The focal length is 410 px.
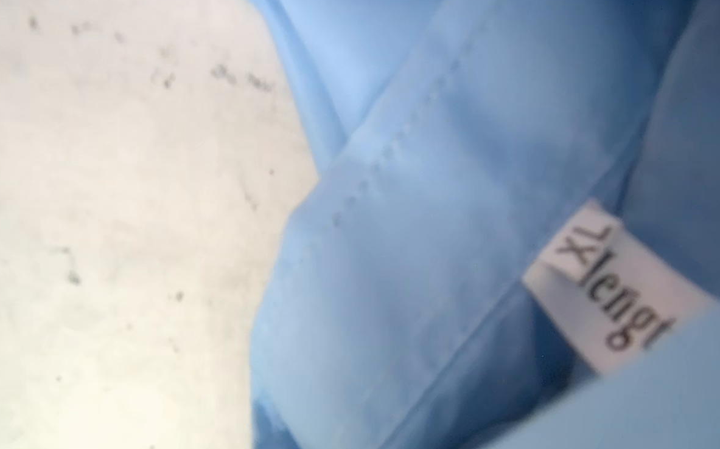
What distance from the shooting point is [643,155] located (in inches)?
2.66

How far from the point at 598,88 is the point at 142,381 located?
0.10 meters

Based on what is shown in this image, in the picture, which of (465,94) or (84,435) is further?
(84,435)

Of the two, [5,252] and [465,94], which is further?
[5,252]

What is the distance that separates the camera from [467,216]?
0.211ft

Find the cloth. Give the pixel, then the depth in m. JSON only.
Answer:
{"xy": [457, 211], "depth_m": 0.065}

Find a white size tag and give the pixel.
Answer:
(615, 287)

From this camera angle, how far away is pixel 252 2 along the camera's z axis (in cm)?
8.1

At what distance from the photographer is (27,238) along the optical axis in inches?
3.39

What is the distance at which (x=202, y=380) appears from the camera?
88mm

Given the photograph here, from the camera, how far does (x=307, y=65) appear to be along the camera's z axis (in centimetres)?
8.0

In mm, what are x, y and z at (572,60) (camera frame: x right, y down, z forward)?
(34, -23, 65)

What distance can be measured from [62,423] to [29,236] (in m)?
0.04

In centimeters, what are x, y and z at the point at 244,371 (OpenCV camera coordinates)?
(-2.5, 3.0, 8.8)

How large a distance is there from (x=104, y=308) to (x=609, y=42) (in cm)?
10.3

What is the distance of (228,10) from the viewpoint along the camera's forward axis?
8.2 centimetres

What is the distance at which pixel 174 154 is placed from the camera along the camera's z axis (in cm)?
8.4
